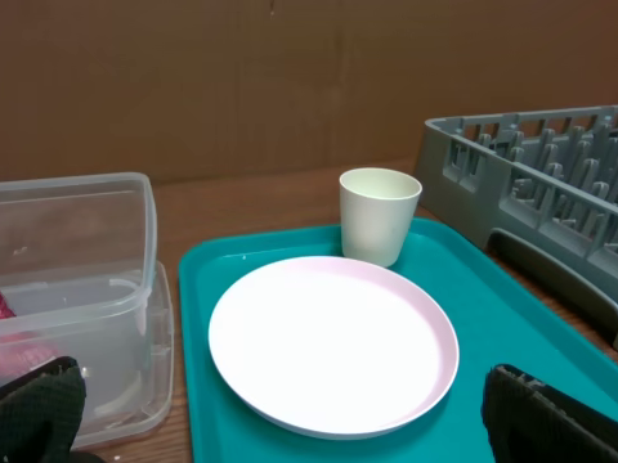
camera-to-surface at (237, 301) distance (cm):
34.7
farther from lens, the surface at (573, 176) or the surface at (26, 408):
surface at (573, 176)
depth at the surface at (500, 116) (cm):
60.9
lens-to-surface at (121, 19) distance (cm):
48.1
